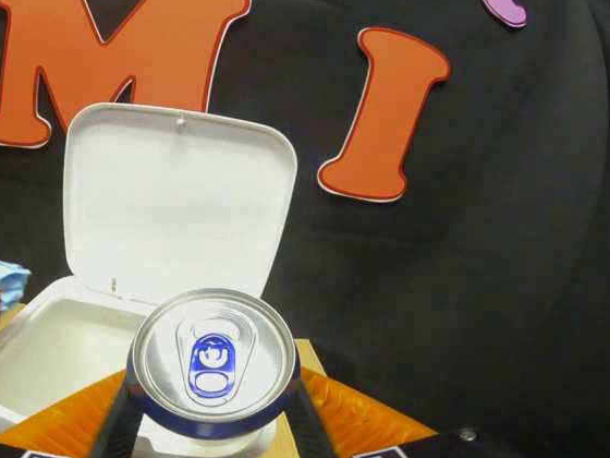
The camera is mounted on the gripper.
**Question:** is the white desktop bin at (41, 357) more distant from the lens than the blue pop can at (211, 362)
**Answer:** yes

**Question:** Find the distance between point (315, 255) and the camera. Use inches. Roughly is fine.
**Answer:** approximately 23 in

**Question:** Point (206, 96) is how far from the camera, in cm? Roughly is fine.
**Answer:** approximately 40 cm

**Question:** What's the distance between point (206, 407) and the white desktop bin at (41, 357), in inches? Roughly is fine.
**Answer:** approximately 8 in

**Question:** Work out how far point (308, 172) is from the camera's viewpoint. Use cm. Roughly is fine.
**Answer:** approximately 50 cm

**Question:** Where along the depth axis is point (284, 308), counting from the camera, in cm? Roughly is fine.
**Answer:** approximately 62 cm

